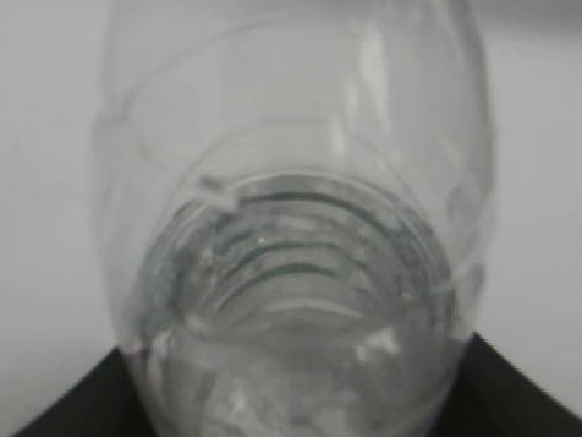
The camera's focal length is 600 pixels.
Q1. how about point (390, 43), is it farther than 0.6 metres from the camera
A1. no

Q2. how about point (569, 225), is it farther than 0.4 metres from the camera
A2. no

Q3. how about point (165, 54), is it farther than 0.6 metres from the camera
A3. no

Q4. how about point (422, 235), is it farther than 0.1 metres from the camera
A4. yes

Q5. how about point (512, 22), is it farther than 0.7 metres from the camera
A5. no

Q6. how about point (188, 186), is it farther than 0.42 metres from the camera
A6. no

